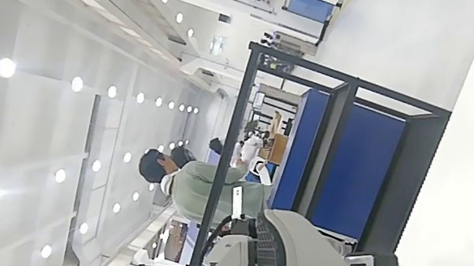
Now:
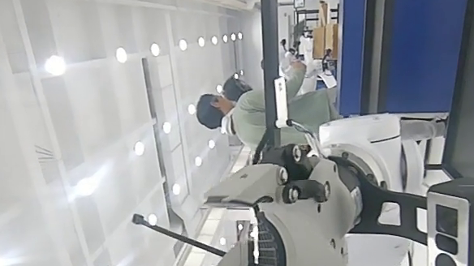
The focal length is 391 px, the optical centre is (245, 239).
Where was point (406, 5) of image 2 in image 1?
[340, 145]
